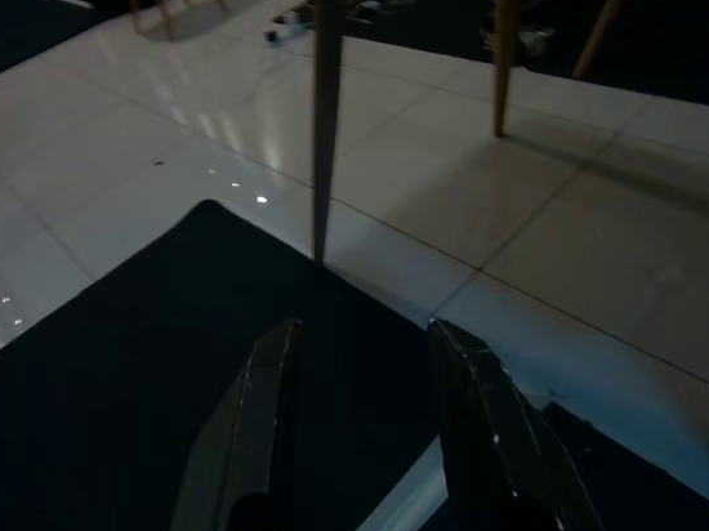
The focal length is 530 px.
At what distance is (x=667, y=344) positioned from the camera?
869 mm

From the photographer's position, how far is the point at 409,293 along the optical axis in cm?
101.8

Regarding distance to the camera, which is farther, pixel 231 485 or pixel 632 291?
pixel 632 291

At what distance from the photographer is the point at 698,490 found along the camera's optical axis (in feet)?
2.34

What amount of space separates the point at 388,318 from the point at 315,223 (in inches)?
9.28

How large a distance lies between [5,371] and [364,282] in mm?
750

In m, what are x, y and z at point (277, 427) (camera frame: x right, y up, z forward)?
(-0.011, -0.023, 0.074)

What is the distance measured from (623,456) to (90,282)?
1116 millimetres

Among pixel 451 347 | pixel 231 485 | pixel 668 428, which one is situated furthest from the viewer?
pixel 668 428

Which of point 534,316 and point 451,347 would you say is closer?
point 451,347

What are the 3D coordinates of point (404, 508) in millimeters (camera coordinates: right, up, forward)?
(71, -347, 740)

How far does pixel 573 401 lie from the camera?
0.82m

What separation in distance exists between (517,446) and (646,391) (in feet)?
2.90

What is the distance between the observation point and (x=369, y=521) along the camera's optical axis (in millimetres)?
733

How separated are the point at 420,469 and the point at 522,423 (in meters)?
0.76

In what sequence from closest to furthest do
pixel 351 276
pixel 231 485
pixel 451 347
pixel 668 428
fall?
pixel 231 485
pixel 451 347
pixel 668 428
pixel 351 276

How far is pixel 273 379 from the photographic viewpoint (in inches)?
3.25

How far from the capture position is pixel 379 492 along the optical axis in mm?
760

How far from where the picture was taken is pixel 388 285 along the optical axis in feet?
3.41

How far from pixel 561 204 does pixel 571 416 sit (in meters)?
0.48

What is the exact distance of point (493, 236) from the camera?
1085 mm

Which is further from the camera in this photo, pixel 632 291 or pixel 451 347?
pixel 632 291

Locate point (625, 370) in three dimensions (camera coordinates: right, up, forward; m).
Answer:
(0.437, -0.170, 0.850)
